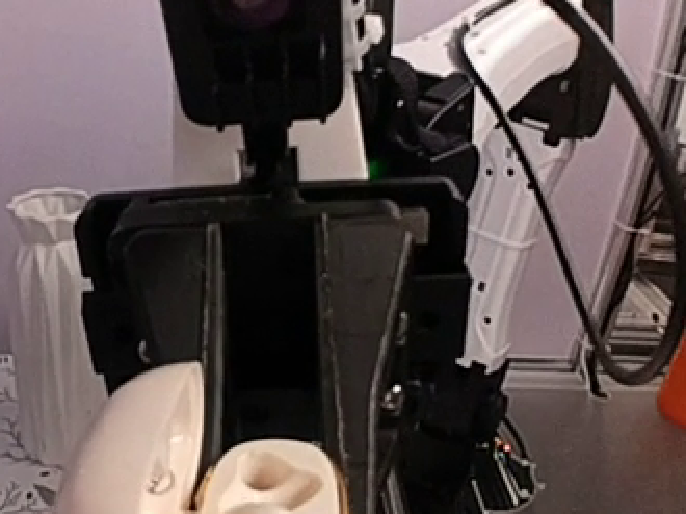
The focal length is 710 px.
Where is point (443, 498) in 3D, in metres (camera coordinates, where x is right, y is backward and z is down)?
(0.091, -0.596, 0.210)

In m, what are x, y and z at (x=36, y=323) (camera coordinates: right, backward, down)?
(-0.240, -0.519, 0.052)

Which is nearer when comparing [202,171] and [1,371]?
[202,171]

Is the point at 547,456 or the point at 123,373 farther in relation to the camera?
the point at 547,456

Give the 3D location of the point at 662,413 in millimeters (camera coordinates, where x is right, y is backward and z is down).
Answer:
(394, -799, 187)

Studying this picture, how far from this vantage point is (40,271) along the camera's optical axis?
503 millimetres

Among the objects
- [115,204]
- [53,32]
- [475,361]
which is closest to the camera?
[115,204]

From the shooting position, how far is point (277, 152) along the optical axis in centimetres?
16.7

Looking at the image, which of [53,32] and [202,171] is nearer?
[202,171]

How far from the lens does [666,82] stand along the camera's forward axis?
719 mm

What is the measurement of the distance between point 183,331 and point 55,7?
61.2 cm

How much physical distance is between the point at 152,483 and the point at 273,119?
8.6 cm

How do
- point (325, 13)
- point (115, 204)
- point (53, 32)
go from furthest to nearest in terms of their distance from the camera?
point (53, 32) → point (115, 204) → point (325, 13)

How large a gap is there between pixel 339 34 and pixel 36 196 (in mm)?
468

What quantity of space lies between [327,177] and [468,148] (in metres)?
0.14

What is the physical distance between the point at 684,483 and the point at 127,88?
71.3 cm

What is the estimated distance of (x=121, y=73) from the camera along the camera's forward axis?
66.8 centimetres

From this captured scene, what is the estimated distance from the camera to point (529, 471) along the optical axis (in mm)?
669

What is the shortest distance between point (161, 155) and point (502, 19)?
0.42m

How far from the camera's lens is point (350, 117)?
0.18 m

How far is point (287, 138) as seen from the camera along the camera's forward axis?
177 millimetres

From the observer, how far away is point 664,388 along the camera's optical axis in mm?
801

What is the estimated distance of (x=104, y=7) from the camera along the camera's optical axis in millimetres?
639
